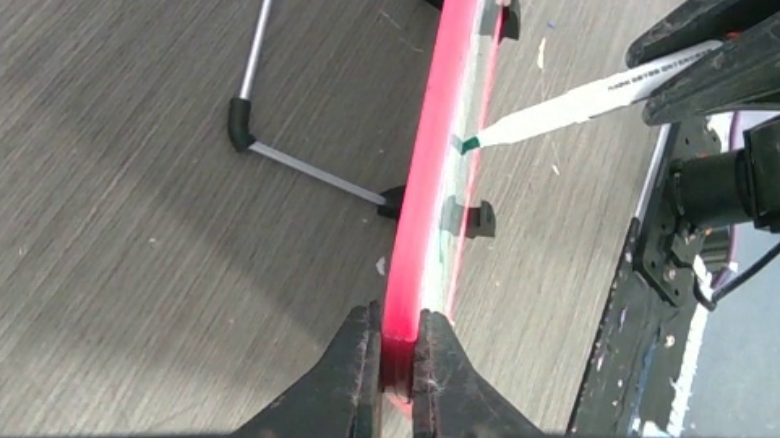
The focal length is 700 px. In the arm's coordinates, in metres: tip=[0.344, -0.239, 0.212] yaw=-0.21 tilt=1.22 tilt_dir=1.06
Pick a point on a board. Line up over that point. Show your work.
Board: pixel (427, 252)
Spot straight below the gripper: (111, 366)
Gap right in the image ≈ -0.011 m (measured parallel to the ground, though from here the point appears right of the landing spot)
Gap up in the image ≈ 0.010 m
Image right, in the arm's axes = (cos(yaw), sin(yaw)) = (cos(-0.21), sin(-0.21)) = (0.978, -0.208)
Image up, in the arm's axes = (-sin(yaw), cos(yaw)) = (0.208, 0.978)
Move = gap right · image right + gap up · image up = -0.011 · (0.978, -0.208) + 0.010 · (0.208, 0.978) = (-0.009, 0.012) m
Target = tip + move = (0.344, -0.239) + (-0.009, 0.012) = (0.335, -0.227) m
Distance to move = √((-0.009)² + 0.012²) = 0.015 m
Lined up already (within 0.02 m)? 0.015 < 0.02, so yes
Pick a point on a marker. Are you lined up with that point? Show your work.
Marker: pixel (621, 90)
Spot straight below the gripper: (111, 366)
Gap right in the image ≈ 0.070 m
Gap up in the image ≈ 0.070 m
Image right, in the arm's axes = (cos(yaw), sin(yaw)) = (cos(-0.21), sin(-0.21)) = (0.978, -0.208)
Image up, in the arm's axes = (-sin(yaw), cos(yaw)) = (0.208, 0.978)
Move = gap right · image right + gap up · image up = 0.070 · (0.978, -0.208) + 0.070 · (0.208, 0.978) = (0.083, 0.054) m
Target = tip + move = (0.344, -0.239) + (0.083, 0.054) = (0.427, -0.185) m
Distance to move = √(0.083² + 0.054²) = 0.099 m
Lined up (within 0.02 m)? 0.099 ≥ 0.02, so no
